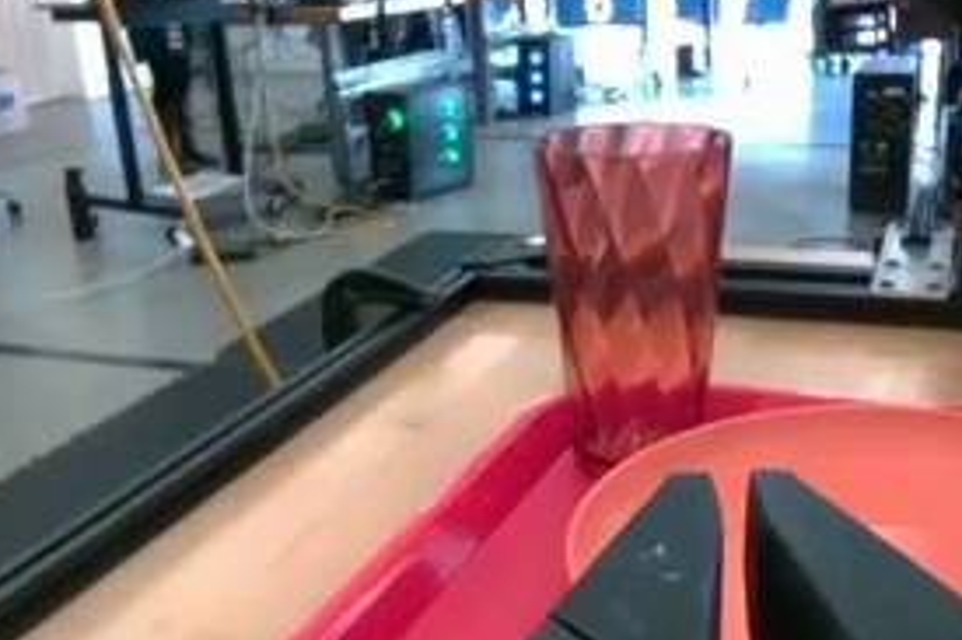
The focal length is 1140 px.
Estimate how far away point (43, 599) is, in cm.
43.5
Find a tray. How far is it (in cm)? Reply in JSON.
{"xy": [446, 599], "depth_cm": 44.3}
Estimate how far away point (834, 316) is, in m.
0.752
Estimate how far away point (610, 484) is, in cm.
46.3
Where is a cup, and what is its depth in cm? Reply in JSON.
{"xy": [634, 180], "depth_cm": 48.2}
